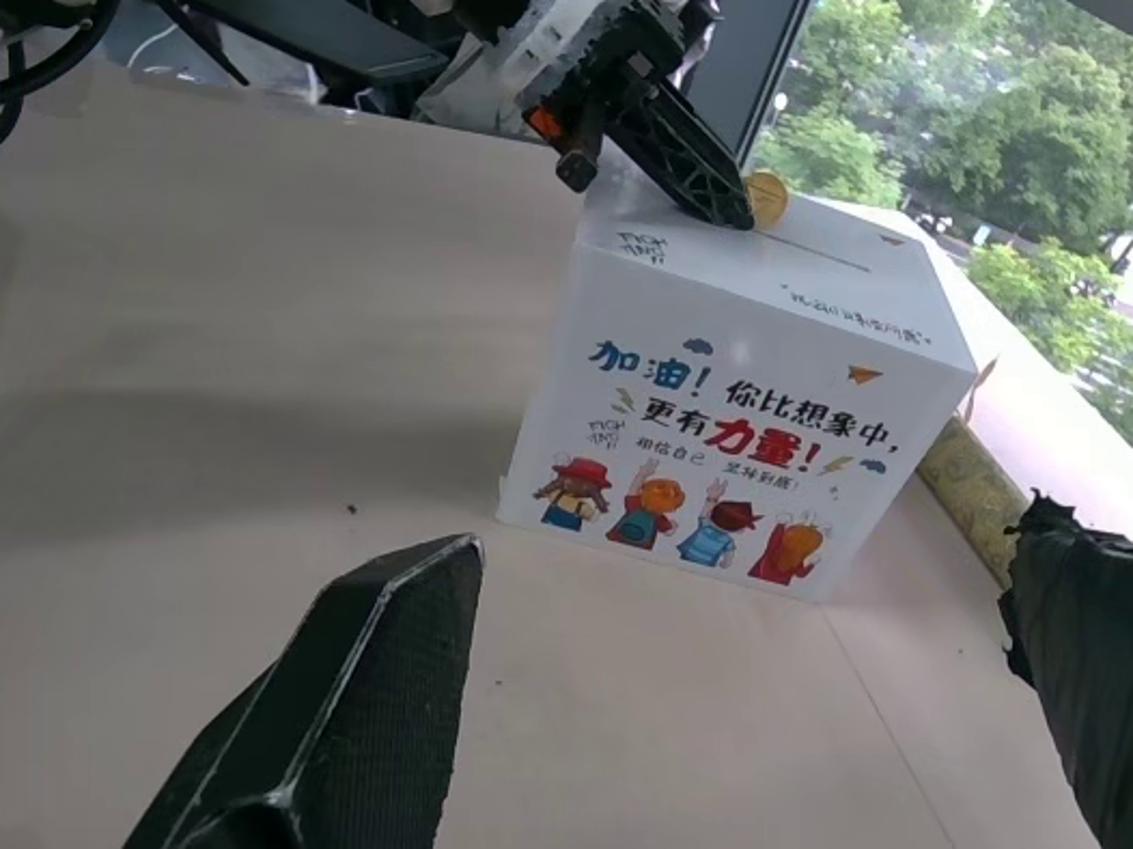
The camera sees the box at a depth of 341 millimetres.
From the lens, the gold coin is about 375 millimetres away.
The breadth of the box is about 157 millimetres.
